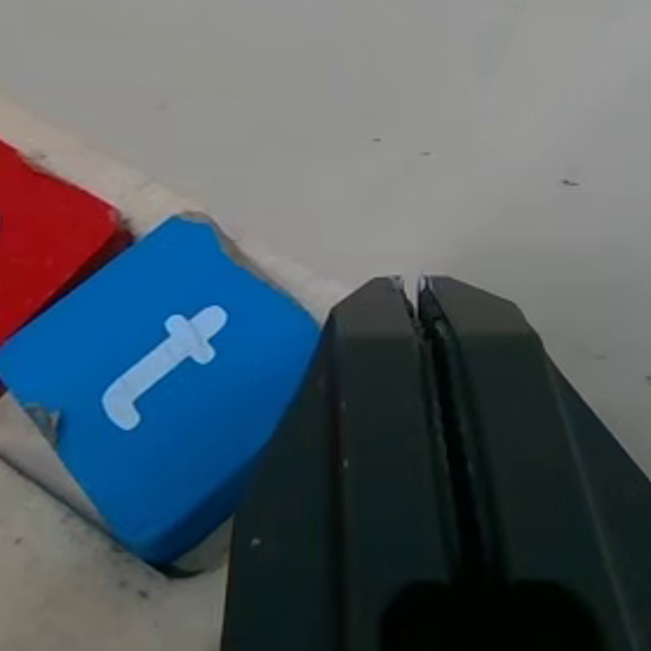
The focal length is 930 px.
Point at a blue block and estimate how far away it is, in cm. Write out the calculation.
Location: (170, 365)
Edge pixels: (67, 466), (293, 301)
Span in pixels = sqrt((293 - 67)^2 + (466 - 301)^2) = 280 px
Actual span ≈ 2.8 cm
Distance = focal length * actual span / span in pixels = 930 * 2.8 / 280 = 9.3 cm
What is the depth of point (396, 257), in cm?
12.7
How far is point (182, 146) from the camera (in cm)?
13.8
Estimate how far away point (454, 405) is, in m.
0.072
